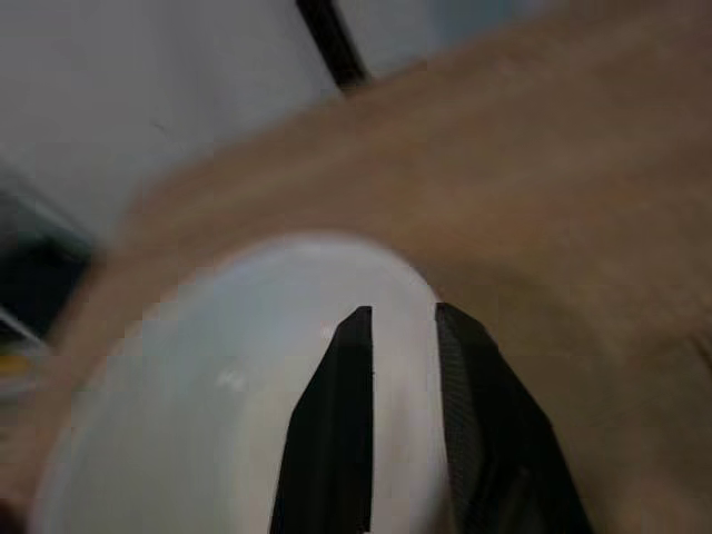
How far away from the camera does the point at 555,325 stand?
0.175 metres

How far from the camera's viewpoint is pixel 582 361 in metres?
0.162

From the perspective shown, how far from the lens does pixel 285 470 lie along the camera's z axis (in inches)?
2.60

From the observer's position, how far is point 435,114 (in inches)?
12.17

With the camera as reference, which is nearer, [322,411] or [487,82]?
[322,411]

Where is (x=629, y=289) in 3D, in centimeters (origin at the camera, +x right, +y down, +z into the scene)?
(10.2, 1.2, 17.2)

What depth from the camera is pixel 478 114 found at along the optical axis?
28.8cm

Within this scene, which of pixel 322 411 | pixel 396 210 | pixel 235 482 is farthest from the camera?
pixel 396 210

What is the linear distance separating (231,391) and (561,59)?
273 millimetres

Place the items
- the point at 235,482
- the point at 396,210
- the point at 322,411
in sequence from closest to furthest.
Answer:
the point at 322,411 < the point at 235,482 < the point at 396,210

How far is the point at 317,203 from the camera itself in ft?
1.003

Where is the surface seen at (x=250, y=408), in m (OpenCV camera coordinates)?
(-0.043, 0.060, 0.180)

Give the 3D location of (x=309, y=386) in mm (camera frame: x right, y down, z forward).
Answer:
(-8, 22, 77)

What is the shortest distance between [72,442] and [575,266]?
0.674ft

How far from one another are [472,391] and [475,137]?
0.228m

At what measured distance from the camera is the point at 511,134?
0.262 m

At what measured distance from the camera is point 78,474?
0.509ft

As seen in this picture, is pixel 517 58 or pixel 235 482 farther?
pixel 517 58

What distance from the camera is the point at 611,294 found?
0.174 m

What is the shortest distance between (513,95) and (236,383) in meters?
0.234

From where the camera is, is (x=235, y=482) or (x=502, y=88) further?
(x=502, y=88)

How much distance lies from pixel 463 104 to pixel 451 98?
1.4cm

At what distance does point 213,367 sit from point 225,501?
0.164 feet
